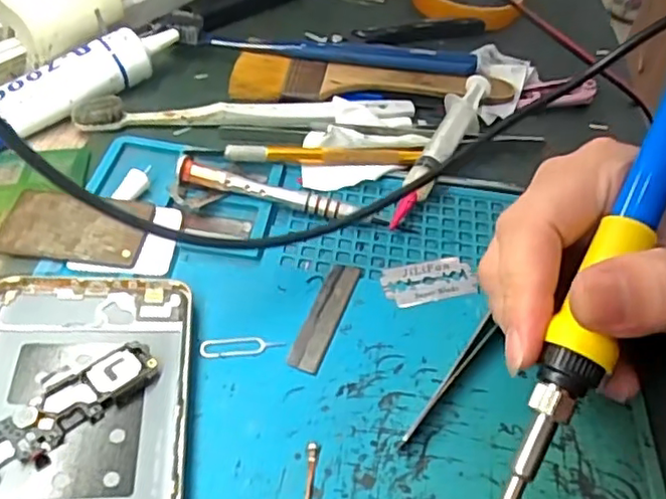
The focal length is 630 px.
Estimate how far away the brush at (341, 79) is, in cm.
37.5
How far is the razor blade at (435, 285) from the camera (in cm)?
27.9
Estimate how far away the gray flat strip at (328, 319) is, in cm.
26.2
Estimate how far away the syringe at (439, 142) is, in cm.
32.4
